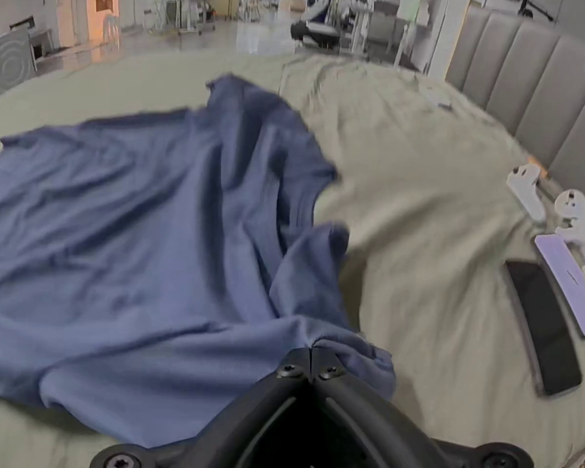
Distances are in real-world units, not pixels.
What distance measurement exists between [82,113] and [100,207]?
372 mm

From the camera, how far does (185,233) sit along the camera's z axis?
244mm

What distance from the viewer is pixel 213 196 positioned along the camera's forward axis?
0.281 m

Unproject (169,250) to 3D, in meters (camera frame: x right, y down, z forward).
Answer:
(-0.112, 0.015, 0.234)

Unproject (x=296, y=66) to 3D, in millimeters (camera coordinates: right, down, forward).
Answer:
(5, -480, 699)

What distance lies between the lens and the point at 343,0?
9.825 ft

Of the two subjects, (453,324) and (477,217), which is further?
(477,217)

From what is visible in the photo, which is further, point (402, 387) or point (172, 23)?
point (172, 23)

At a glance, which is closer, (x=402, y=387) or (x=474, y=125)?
(x=402, y=387)

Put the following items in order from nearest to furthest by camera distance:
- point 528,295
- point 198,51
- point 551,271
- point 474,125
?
point 528,295 < point 551,271 < point 474,125 < point 198,51

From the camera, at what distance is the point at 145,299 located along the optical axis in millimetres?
202

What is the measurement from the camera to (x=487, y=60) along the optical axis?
0.602m

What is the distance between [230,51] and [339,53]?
10.310 feet

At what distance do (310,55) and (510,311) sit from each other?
97.8cm

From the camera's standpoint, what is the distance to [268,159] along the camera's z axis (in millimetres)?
322

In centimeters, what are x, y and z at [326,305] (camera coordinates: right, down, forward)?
(2.3, 5.0, 18.7)

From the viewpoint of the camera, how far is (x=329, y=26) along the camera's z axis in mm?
3195

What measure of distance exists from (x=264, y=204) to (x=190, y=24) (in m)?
5.924

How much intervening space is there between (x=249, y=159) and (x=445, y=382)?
0.312m

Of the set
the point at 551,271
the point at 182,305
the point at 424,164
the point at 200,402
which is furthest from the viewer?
the point at 424,164

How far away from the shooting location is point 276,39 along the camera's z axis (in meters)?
3.701

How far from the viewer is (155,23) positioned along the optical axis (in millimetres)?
4557

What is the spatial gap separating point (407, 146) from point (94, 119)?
536 millimetres
